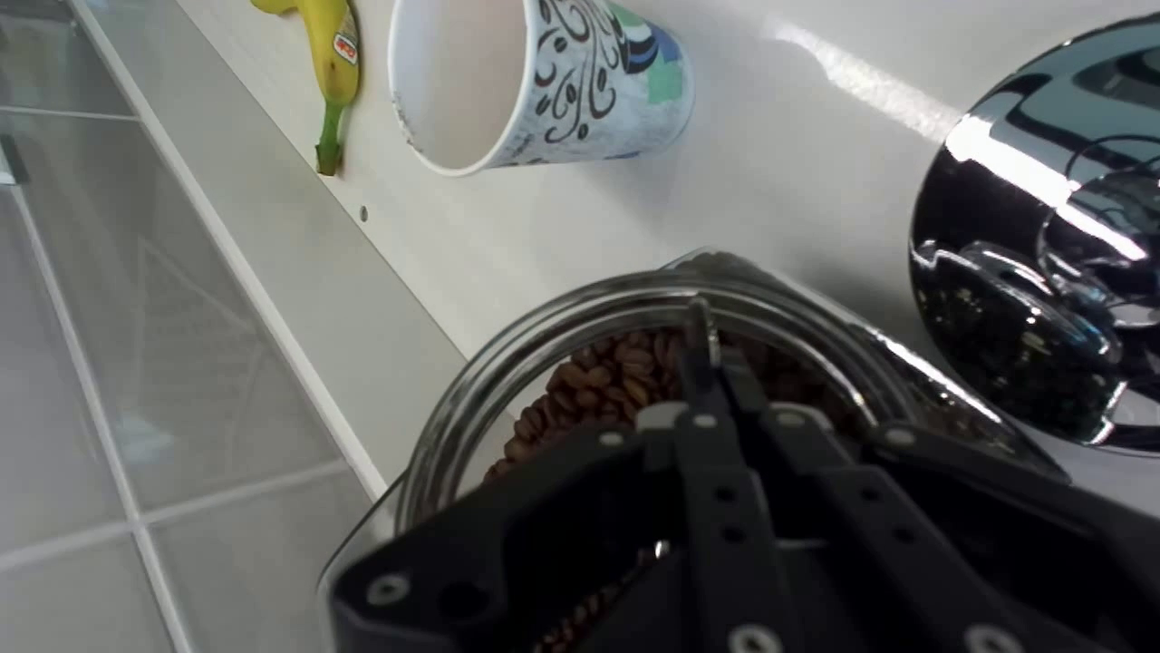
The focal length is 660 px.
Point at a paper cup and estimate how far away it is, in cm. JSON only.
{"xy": [537, 80], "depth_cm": 22.5}
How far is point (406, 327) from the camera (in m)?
0.462
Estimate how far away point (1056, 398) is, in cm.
21.4
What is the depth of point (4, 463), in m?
0.300
